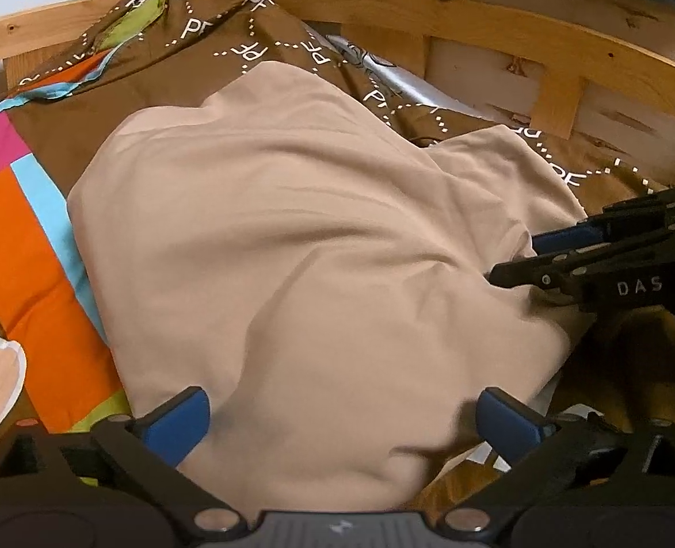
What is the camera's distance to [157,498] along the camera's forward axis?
62 mm

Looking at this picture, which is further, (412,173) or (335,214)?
(412,173)

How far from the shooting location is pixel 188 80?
0.38m

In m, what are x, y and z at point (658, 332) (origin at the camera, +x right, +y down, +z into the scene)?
(0.192, 0.033, 0.201)

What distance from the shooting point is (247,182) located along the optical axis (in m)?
0.20

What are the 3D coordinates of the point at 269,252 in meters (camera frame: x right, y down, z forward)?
(-0.028, -0.009, 0.178)

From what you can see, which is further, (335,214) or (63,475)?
(335,214)

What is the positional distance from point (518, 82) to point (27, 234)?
19.76 inches

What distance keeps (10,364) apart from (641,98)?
57.2cm

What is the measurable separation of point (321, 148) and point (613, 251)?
0.15 meters

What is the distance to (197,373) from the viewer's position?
15.6 cm

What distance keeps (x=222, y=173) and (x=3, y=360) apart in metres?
0.18

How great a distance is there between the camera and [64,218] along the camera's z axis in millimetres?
269

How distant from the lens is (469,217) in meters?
0.23

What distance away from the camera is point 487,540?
5.3 centimetres

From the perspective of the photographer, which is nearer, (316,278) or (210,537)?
(210,537)

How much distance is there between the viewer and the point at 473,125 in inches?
14.46
